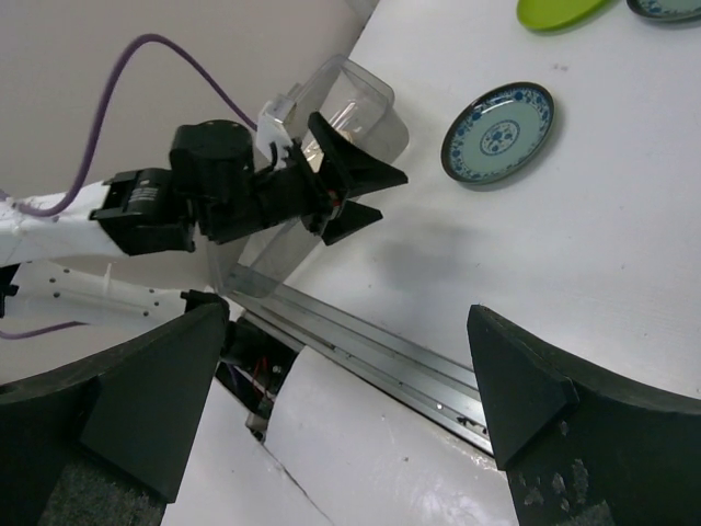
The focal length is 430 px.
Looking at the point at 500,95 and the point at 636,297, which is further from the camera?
the point at 500,95

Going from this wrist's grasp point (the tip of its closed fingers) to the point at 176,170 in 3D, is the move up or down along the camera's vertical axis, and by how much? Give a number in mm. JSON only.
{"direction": "up", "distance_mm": 98}

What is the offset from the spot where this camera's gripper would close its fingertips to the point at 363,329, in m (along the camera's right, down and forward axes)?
(0.010, 0.071, 0.413)

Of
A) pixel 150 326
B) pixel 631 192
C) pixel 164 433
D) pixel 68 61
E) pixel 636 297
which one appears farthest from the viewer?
pixel 68 61

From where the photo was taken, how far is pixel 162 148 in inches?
32.27

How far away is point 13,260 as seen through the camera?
1.404ft

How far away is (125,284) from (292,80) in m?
0.617

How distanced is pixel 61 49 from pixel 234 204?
0.557 meters

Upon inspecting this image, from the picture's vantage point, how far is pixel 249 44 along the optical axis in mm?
892

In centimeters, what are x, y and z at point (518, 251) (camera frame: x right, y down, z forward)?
(16.8, -0.9, 45.6)

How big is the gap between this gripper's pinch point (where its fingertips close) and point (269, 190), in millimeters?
302

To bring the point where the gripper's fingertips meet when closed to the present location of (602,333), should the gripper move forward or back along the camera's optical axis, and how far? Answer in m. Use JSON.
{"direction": "forward", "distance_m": 0.216}

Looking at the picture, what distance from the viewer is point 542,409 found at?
0.290ft

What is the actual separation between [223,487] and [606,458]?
0.661 metres

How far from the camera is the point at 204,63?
88.7 centimetres

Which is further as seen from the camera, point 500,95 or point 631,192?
point 500,95

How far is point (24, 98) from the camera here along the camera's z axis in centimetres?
68.0

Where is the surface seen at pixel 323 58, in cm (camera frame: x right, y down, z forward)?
(-8.6, -47.2, 100.4)

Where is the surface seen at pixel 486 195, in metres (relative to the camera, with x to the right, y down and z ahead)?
(0.153, -0.078, 0.519)

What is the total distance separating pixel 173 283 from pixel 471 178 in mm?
640

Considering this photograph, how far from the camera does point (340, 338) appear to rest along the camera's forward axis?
0.586 meters

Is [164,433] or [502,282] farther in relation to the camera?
[502,282]

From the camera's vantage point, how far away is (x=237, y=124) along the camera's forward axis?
1.284ft

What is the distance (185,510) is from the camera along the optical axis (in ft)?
2.120

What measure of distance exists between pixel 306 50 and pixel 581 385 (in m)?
1.038

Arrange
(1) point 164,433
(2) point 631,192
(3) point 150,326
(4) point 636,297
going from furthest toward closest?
(3) point 150,326 → (2) point 631,192 → (4) point 636,297 → (1) point 164,433

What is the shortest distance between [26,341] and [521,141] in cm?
85.1
